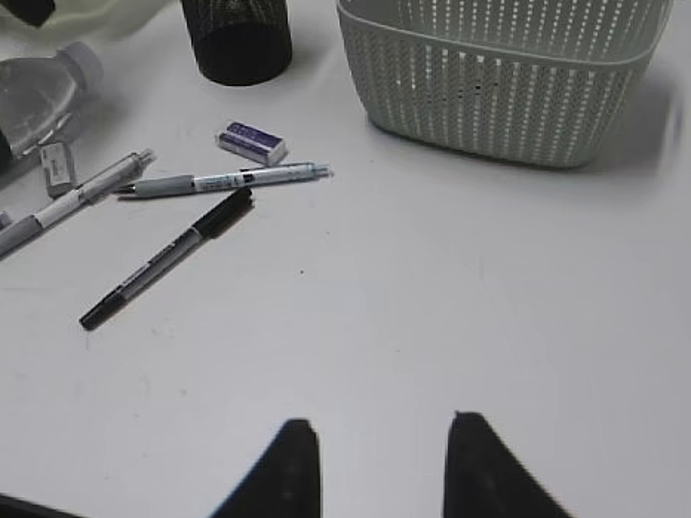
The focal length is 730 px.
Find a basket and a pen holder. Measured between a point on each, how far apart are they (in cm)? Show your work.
Basket: at (509, 76), depth ≈ 44.0 cm
Pen holder: at (237, 31), depth ≈ 53.3 cm
Difference in the image plane ≈ 19.4 cm
Depth difference = 53.3 - 44.0 = 9.3 cm
Total distance = √(difference in the image plane² + depth difference²) = √(19.4² + 9.3²) = 21.5 cm
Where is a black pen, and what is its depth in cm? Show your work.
Position in the image: (218, 220)
Edges: (83, 325), (251, 195)
Apparent size = √((251 - 83)² + (325 - 195)²) = 212 px
Real size ≈ 13.4 cm
Distance = focal length · real size / apparent size = 730 · 13.4 / 212 = 46.1 cm
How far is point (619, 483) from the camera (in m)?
0.36
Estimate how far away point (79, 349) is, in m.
0.42
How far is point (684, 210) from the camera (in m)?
0.47
